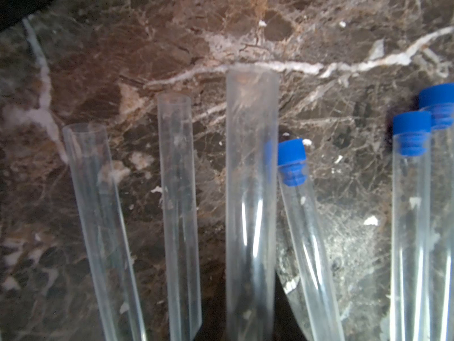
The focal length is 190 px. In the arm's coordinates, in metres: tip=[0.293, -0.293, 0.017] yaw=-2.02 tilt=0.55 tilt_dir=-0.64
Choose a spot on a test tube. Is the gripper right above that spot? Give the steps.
Test tube: at (85, 136)
Spot straight below the gripper: (244, 271)
Error right in the image ≈ -0.075 m
Error up in the image ≈ 0.063 m
Image right, in the arm's axes = (cos(yaw), sin(yaw)) = (cos(-2.02), sin(-2.02)) = (-0.434, -0.901)
Image up, in the arm's axes = (-sin(yaw), cos(yaw)) = (0.901, -0.434)
Move = error right * image right + error up * image up = -0.075 * (-0.434, -0.901) + 0.063 * (0.901, -0.434) = (0.089, 0.040) m
Target = tip + move = (0.293, -0.293) + (0.089, 0.040) = (0.382, -0.253) m
Length of the move = sqrt(0.089^2 + 0.040^2) = 0.098 m
Lined up (within 0.02 m)? 0.098 >= 0.02, so no
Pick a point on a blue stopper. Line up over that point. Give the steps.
Blue stopper: at (412, 122)
Spot straight below the gripper: (244, 271)
Error right in the image ≈ 0.085 m
Error up in the image ≈ 0.071 m
Image right, in the arm's axes = (cos(yaw), sin(yaw)) = (cos(-2.02), sin(-2.02)) = (-0.434, -0.901)
Image up, in the arm's axes = (-sin(yaw), cos(yaw)) = (0.901, -0.434)
Move = error right * image right + error up * image up = 0.085 * (-0.434, -0.901) + 0.071 * (0.901, -0.434) = (0.027, -0.107) m
Target = tip + move = (0.293, -0.293) + (0.027, -0.107) = (0.320, -0.400) m
Length of the move = sqrt(0.027^2 + (-0.107)^2) = 0.110 m
Lined up to begin with (within 0.02 m)? 0.110 >= 0.02, so no
